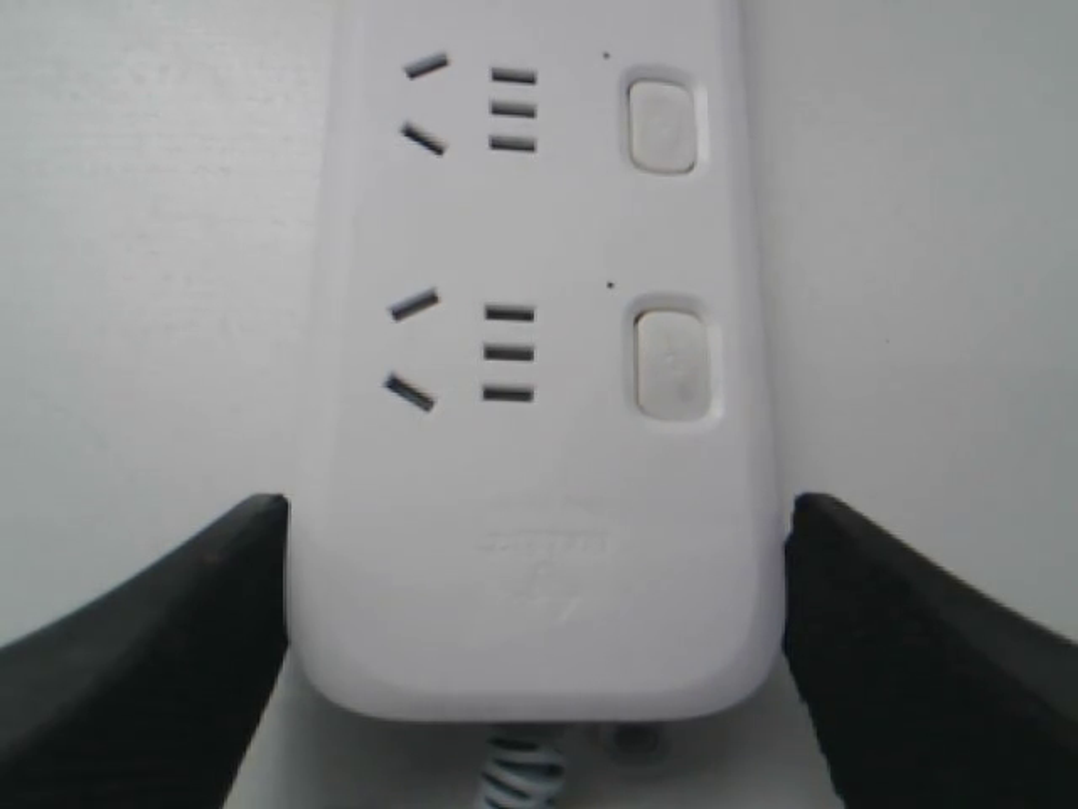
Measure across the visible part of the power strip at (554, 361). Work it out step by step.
Actual size ≈ 6.7 cm
Edges: (320, 361), (765, 361)
Size in the image = 765 - 320 = 445 px
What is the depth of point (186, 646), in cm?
8.6
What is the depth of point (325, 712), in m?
0.06
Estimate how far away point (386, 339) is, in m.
0.12
